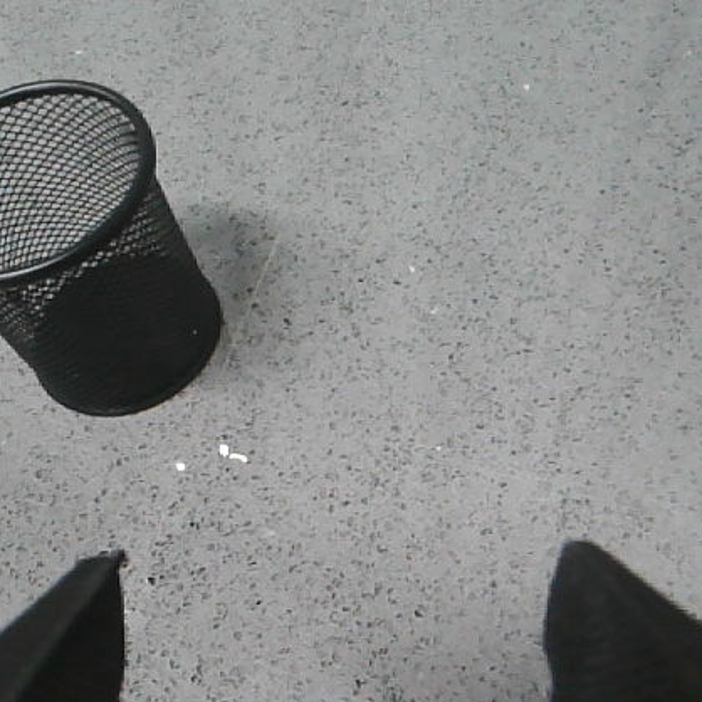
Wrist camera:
- Image vertical correction to aim the gripper at the bucket at pixel (68, 252): Up
- the bucket at pixel (68, 252) sideways distance from gripper: Left: 8.2cm
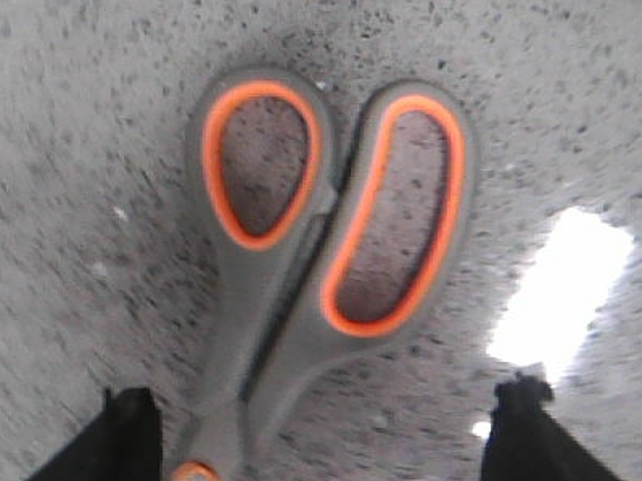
- the scissors at pixel (311, 248) sideways distance from gripper: Left: 0.2cm
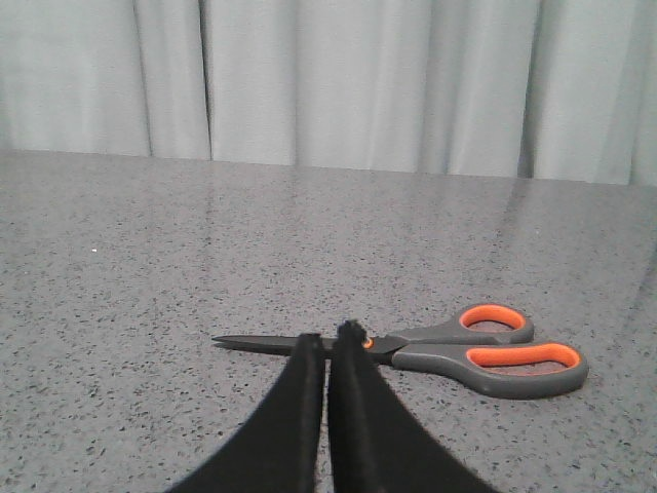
- the scissors at pixel (452, 350) sideways distance from gripper: Right: 6.9cm
